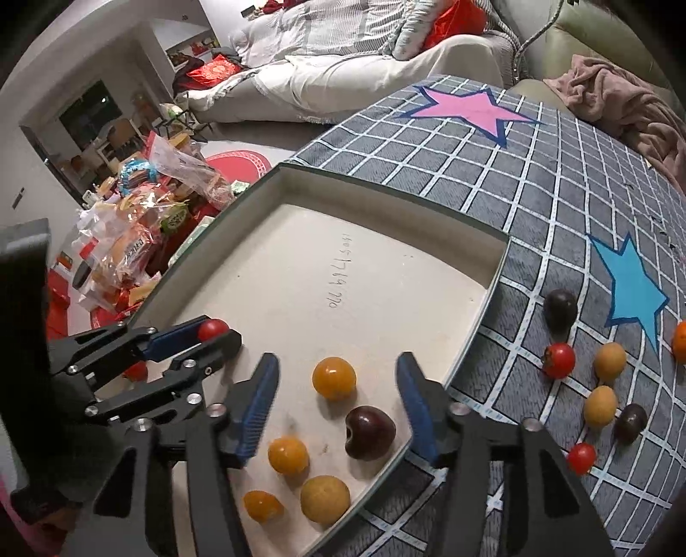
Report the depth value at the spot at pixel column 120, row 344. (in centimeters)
11.7 centimeters
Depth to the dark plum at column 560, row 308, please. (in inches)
4.7 inches
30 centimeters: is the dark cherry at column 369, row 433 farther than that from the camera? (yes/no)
No
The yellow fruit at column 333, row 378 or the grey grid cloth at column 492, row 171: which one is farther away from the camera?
The grey grid cloth
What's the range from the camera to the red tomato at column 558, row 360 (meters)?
0.107 meters
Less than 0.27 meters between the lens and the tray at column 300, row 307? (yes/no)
Yes
